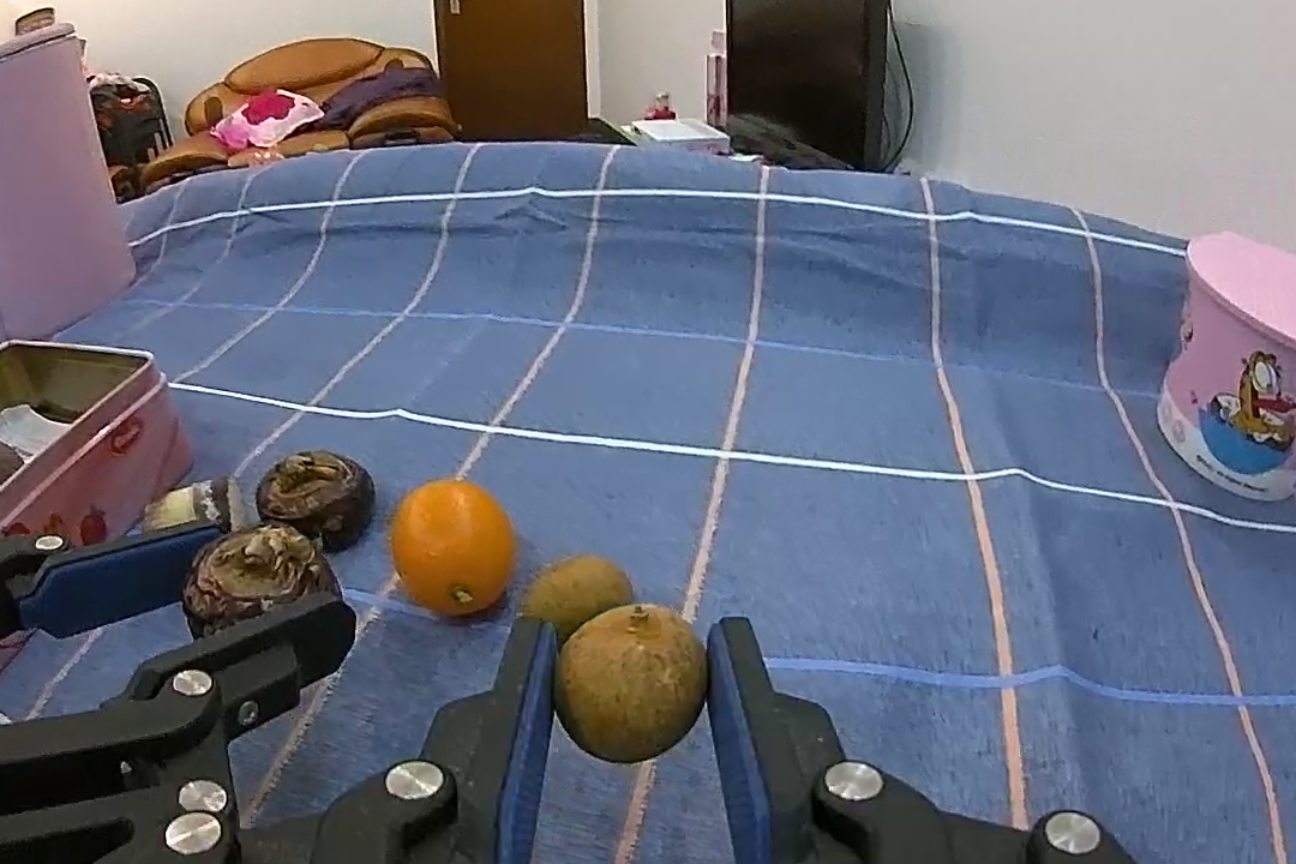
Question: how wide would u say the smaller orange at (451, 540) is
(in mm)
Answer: ~35 mm

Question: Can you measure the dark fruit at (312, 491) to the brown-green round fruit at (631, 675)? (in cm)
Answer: ~15.3 cm

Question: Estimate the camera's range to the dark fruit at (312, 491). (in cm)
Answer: ~22.1 cm

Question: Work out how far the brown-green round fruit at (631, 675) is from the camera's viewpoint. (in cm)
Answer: ~10.8 cm

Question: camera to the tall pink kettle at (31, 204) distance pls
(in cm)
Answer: ~36.4 cm

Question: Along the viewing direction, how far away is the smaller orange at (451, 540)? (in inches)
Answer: ~7.6 in

